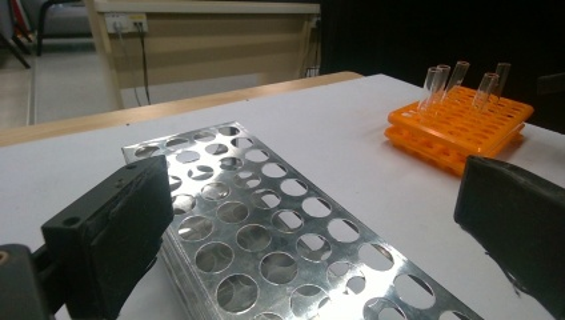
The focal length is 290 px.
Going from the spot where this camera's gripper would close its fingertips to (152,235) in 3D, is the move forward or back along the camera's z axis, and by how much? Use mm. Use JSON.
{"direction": "back", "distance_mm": 35}

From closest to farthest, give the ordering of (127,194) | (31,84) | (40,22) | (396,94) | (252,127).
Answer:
(127,194), (252,127), (396,94), (31,84), (40,22)

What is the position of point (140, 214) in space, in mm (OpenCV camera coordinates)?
(-35, 14, 72)

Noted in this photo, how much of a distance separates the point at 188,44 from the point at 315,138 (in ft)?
4.460

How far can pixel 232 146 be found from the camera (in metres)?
0.236

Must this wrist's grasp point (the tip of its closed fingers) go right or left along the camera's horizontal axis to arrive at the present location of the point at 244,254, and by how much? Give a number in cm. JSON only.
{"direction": "left", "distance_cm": 2.9}

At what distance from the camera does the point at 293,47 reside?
1.894m

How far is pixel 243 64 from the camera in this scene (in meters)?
1.759

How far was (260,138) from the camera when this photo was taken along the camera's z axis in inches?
15.88

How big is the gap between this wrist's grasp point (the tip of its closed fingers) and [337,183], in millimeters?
222

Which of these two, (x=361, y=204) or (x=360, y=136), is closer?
(x=361, y=204)

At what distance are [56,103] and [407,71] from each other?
2.326 m

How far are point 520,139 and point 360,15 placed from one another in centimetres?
119.4

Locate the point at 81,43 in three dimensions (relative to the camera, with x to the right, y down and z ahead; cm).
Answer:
(-252.3, -147.0, 362.7)

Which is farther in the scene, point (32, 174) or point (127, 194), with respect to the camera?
point (32, 174)

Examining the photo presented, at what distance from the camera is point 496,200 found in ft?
0.251

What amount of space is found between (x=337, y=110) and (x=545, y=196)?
0.461 metres

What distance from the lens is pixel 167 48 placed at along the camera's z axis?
147.1 centimetres

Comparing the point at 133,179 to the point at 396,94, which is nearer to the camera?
the point at 133,179

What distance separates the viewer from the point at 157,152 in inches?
8.68

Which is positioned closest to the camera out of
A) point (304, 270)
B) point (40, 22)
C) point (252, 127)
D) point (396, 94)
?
point (304, 270)

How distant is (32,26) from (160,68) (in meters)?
2.876

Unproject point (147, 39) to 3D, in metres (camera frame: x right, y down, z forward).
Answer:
(-0.652, -0.585, 1.400)

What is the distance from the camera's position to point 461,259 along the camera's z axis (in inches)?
9.72

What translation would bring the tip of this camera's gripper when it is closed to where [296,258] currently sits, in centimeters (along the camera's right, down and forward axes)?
(-0.3, 4.3, 3.4)

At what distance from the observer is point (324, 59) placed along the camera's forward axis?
1.582m
